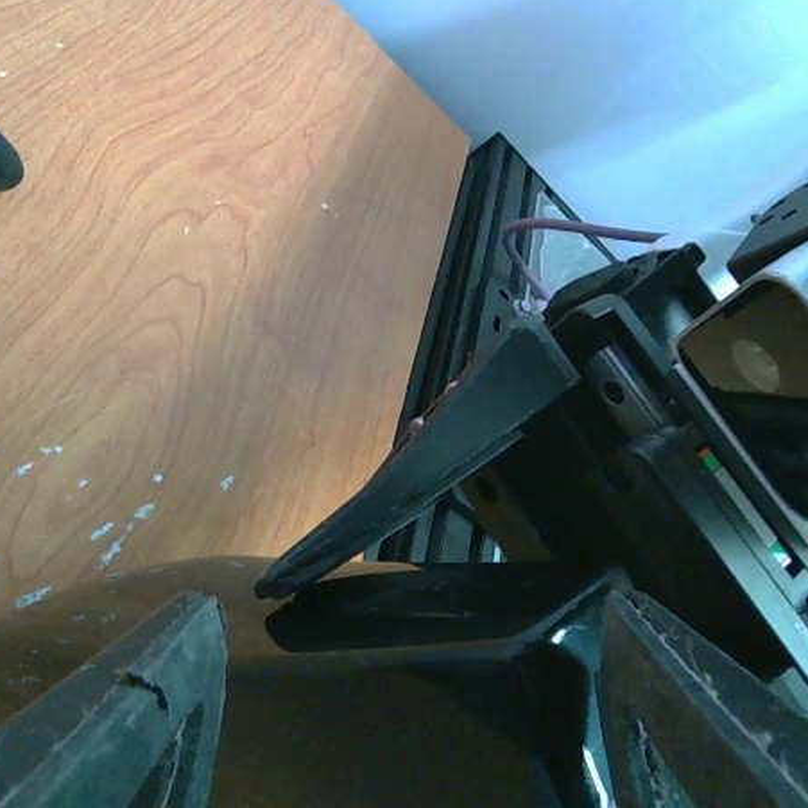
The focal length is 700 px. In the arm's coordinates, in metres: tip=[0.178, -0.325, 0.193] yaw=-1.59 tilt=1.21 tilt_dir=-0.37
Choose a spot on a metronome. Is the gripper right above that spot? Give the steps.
Metronome: pixel (371, 701)
Where the gripper would land: (292, 675)
Error right in the picture ≈ 0.008 m
Error up in the picture ≈ -0.004 m
Picture right, in the arm's axes = (cos(yaw), sin(yaw)) = (cos(-1.59), sin(-1.59)) = (-0.019, -1.000)
Picture up, in the arm's axes = (-sin(yaw), cos(yaw)) = (1.000, -0.019)
Move = error right · picture right + error up · picture up = 0.008 · (-0.019, -1.000) + (-0.004) · (1.000, -0.019) = (-0.004, -0.008) m
Goal = tip + move = (0.178, -0.325) + (-0.004, -0.008) = (0.174, -0.333) m
Length of the move = √((-0.004)² + (-0.008)²) = 0.009 m
Lined up (within 0.02 m)? 0.009 < 0.02, so yes
